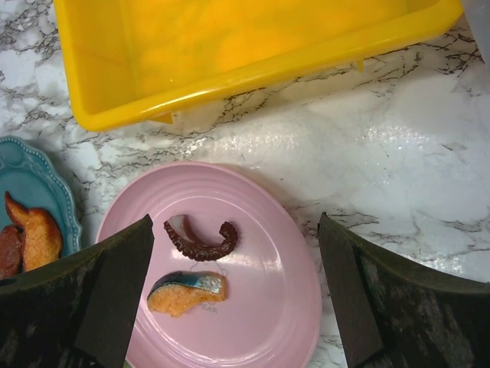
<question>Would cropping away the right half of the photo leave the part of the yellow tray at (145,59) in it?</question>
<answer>yes</answer>
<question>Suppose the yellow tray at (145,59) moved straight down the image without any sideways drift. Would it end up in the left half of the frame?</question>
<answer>yes</answer>
